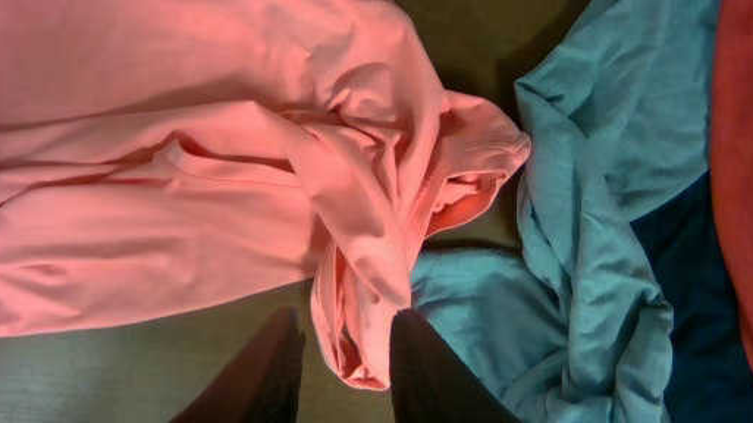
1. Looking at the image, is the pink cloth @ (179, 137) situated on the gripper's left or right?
Left, judging by the image.
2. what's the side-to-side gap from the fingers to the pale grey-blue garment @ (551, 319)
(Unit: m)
Close to 0.142 m to the right.
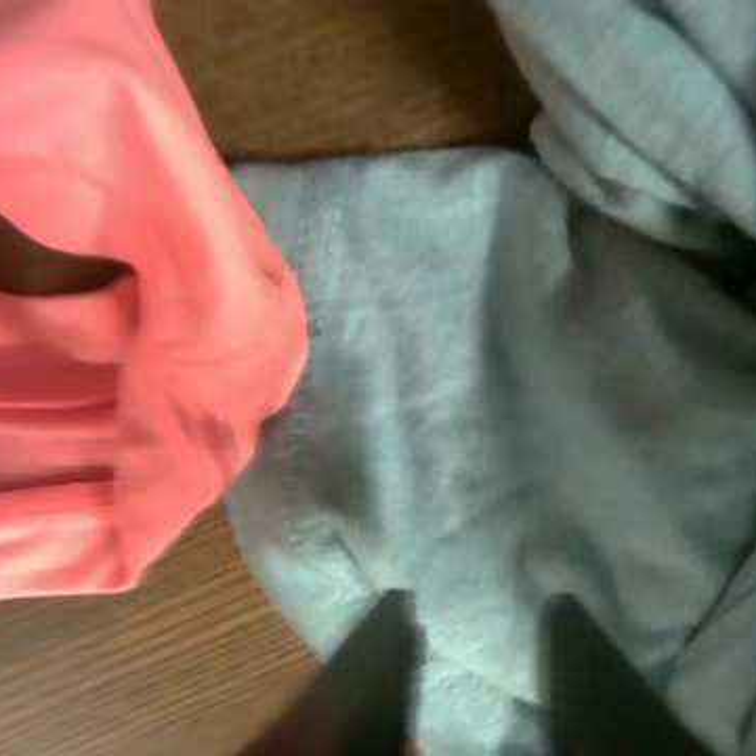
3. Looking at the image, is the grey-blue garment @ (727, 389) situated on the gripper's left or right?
Right, judging by the image.
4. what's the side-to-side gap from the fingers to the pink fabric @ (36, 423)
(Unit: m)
Close to 0.075 m to the left.
